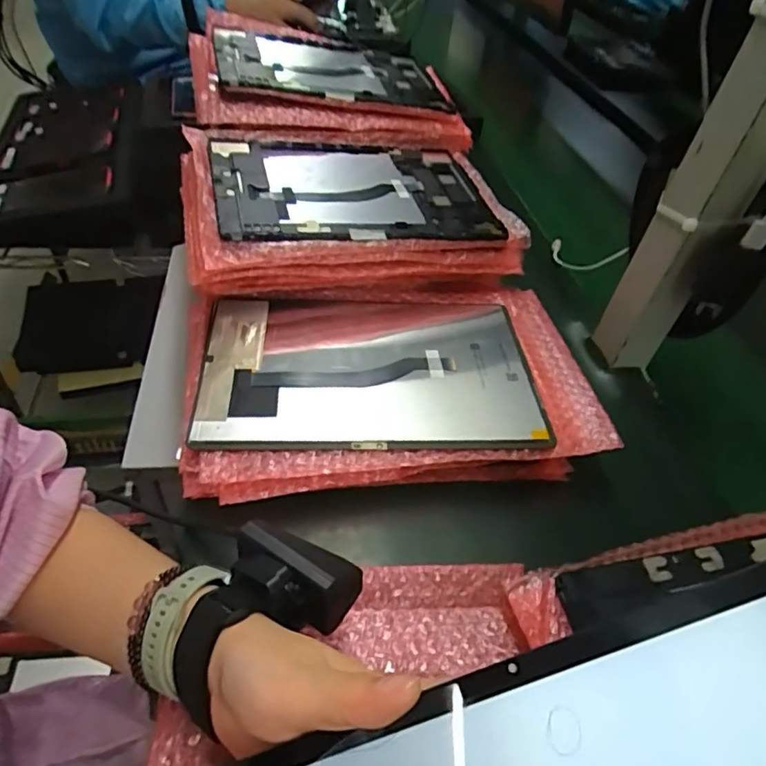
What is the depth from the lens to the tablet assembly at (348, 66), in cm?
62.0
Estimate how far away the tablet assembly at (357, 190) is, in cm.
51.3
